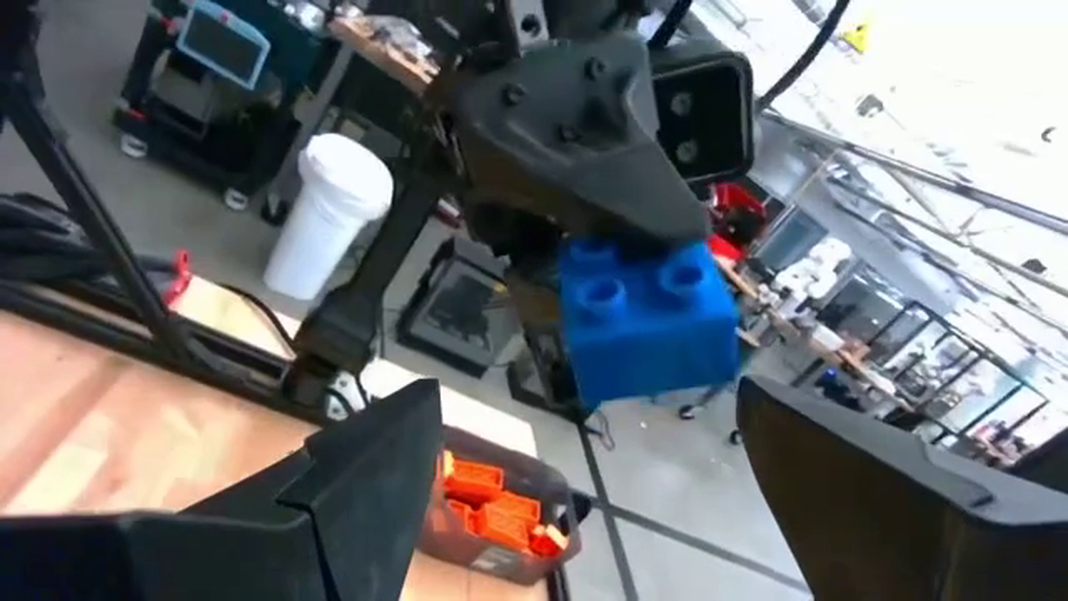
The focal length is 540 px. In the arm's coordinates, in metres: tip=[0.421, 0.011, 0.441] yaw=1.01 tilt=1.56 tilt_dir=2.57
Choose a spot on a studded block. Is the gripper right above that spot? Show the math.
Studded block: at (644, 321)
Where the gripper would land: (588, 395)
Gap right in the image ≈ 0.000 m
Gap up in the image ≈ 0.001 m
Image right, in the arm's axes = (cos(yaw), sin(yaw)) = (cos(1.01), sin(1.01)) = (0.532, 0.847)
Image up, in the arm's axes = (-sin(yaw), cos(yaw)) = (-0.847, 0.532)
Move = gap right · image right + gap up · image up = 0.000 · (0.532, 0.847) + 0.001 · (-0.847, 0.532) = (-0.001, 0.001) m
Target = tip + move = (0.421, 0.011) + (-0.001, 0.001) = (0.420, 0.012) m
Length of the move = √((-0.001)² + 0.001²) = 0.001 m
Lined up (within 0.02 m)? 0.001 < 0.02, so yes
